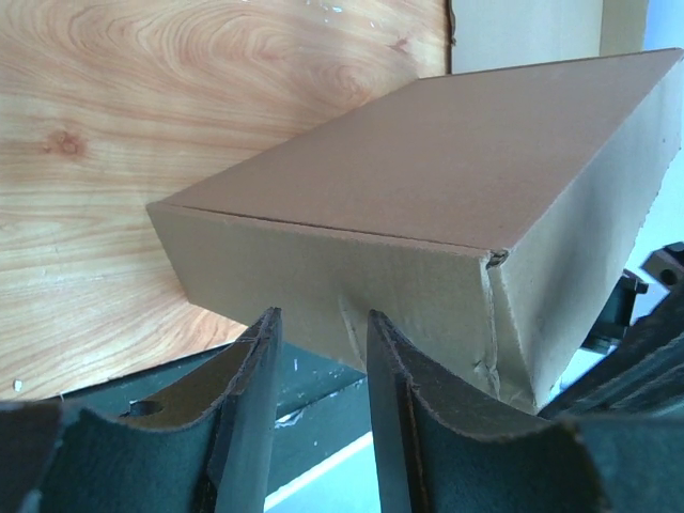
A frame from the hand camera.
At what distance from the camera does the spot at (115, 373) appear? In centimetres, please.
23.0 cm
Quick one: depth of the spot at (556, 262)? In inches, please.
5.8 in
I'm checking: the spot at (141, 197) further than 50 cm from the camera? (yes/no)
no
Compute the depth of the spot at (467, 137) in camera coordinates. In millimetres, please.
213 mm
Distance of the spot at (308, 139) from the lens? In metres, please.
0.280 m
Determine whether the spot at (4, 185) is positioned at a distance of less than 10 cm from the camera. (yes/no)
no
